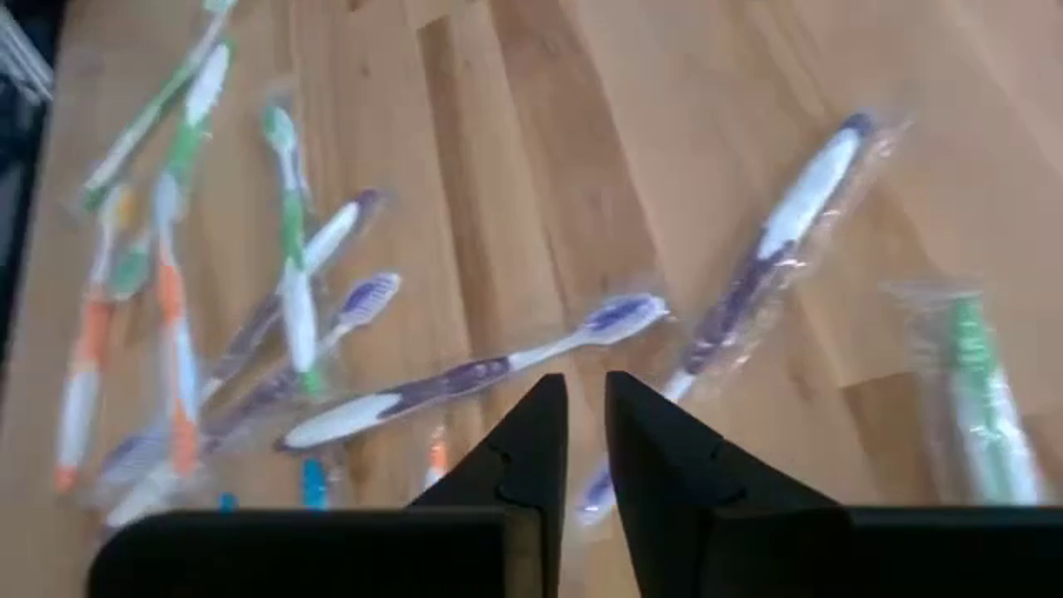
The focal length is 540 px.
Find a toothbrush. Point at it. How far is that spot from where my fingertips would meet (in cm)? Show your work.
Where the fingertips would meet: at (595, 389), depth ≈ 10.9 cm
Toothbrush: at (628, 313), depth ≈ 21.3 cm
Forward = object depth − fingertip depth = 21.3 − 10.9 = 10.4 cm
Right of the fingertips ≈ 2.3 cm
Down from the fingertips ≈ -1.3 cm
Total distance = √(forward² + right² + down²) = √(10.4² + 2.3² + (-1.3)²) = 10.7 cm
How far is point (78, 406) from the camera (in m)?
0.290
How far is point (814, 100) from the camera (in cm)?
21.6
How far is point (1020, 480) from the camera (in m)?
0.153
